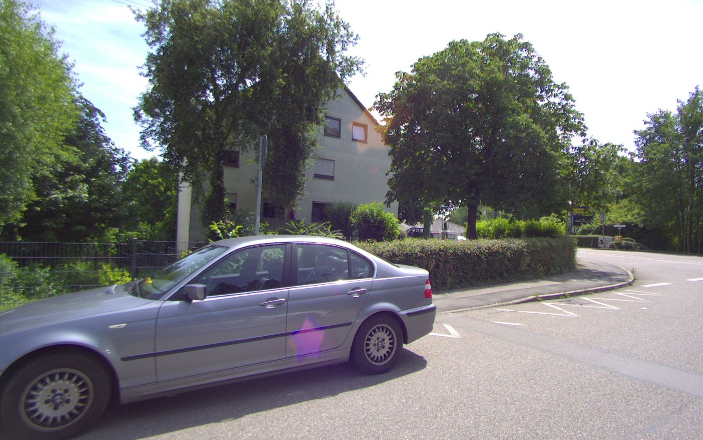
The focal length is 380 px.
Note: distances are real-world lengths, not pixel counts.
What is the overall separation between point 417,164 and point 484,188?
4.44 metres

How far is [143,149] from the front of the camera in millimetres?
14889

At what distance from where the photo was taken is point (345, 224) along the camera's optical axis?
23.6 m

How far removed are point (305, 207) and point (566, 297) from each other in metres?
17.8

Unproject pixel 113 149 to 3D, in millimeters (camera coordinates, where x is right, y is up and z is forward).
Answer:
(-7197, 2059, 11728)

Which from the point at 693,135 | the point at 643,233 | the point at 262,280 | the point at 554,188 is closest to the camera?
the point at 262,280

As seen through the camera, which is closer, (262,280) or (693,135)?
(262,280)

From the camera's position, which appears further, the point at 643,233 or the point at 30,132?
the point at 643,233

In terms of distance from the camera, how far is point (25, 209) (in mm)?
10275

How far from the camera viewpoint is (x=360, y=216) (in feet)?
70.8

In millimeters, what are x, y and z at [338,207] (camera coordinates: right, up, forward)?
(-794, 755, 24104)

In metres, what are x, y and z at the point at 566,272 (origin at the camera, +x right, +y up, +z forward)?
(7.06, -1.65, 12.49)

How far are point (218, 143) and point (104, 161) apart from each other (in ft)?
21.5

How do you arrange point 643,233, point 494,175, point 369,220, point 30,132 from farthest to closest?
point 643,233 → point 369,220 → point 494,175 → point 30,132

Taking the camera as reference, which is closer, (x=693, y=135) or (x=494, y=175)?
(x=494, y=175)

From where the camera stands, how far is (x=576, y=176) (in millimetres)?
14192

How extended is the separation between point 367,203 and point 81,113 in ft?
45.2

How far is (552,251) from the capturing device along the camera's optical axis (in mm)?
12740

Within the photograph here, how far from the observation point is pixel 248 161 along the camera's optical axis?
22830 mm

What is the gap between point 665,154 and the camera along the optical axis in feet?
110

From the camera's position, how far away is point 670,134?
34.1m

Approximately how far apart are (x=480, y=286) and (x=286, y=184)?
34.2 ft

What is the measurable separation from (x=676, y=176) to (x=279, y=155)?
36.8 m
